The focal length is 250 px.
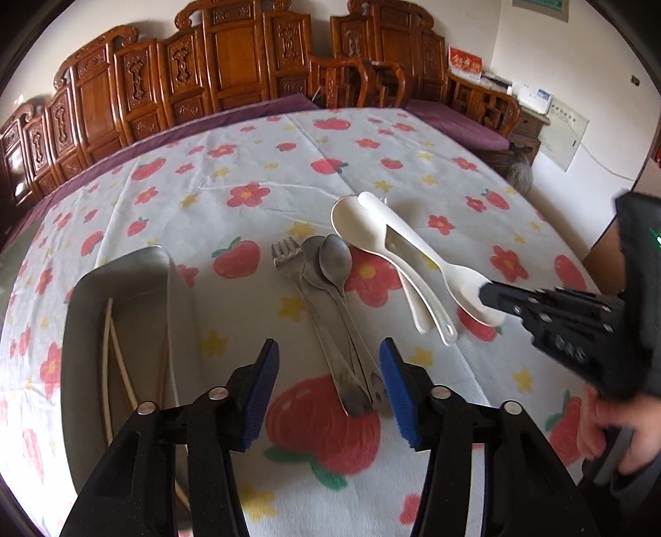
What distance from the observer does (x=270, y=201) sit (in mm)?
289

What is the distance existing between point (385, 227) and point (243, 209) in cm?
16.5

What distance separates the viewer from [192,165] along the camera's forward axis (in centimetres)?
35.2

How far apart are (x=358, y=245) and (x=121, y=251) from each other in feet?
0.952

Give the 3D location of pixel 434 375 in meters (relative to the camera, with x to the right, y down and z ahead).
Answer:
(0.081, 0.073, 0.177)

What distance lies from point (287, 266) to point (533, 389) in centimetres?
26.3

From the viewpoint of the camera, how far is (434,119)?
2.509 feet

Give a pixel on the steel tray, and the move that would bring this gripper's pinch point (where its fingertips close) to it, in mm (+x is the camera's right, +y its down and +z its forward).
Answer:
[161, 264], offset (-144, -49, 53)

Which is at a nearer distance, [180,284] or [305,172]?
[180,284]

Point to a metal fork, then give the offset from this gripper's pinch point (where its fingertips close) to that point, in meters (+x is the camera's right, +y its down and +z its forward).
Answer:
(289,258), offset (-0.038, -0.056, 0.107)

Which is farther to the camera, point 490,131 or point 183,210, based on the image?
point 490,131

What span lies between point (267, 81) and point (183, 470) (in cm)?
127.1

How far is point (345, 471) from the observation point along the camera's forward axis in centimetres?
13.5

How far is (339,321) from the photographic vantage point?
0.664 feet

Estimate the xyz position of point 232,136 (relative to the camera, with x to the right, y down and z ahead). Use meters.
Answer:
(-0.194, -0.287, 0.419)

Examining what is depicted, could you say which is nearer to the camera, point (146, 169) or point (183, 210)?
point (183, 210)

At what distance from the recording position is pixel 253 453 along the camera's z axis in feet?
0.456

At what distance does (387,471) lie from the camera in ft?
0.442

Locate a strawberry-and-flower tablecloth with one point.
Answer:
(248, 194)

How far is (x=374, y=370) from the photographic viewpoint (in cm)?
17.8
